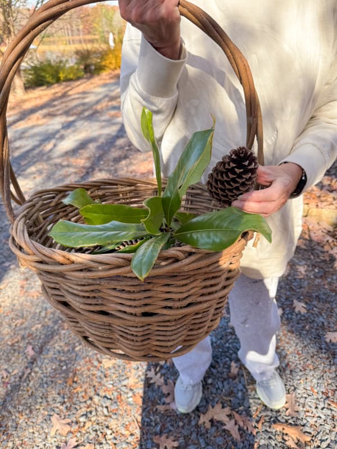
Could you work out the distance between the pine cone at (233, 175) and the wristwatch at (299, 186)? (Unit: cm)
18.6cm or so.
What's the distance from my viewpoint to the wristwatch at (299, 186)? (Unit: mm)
Depth: 908mm.
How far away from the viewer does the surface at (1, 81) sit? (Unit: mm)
The surface at (1, 81) sits about 843mm away.
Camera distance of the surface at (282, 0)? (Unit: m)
About 0.907m.
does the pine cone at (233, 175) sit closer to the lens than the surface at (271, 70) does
Yep.
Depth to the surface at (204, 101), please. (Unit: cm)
99.0cm from the camera.
